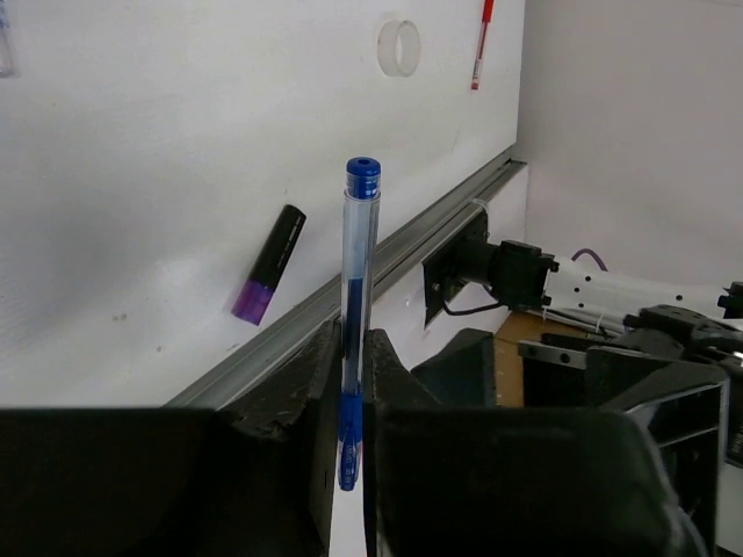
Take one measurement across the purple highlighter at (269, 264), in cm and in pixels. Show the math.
Actual size ~ 10.4 cm
Edge pixels: (244, 319), (296, 207)
Apparent size = sqrt((296 - 244)**2 + (319 - 207)**2) = 123 px
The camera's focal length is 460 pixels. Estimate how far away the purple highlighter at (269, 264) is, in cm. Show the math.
Depth = focal length * actual size / apparent size = 460 * 10.4 / 123 = 38.9 cm
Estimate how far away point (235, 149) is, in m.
0.337
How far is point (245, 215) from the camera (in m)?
0.360
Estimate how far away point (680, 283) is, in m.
0.809
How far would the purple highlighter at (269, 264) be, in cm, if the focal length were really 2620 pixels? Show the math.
Depth = focal length * actual size / apparent size = 2620 * 10.4 / 123 = 221.5 cm
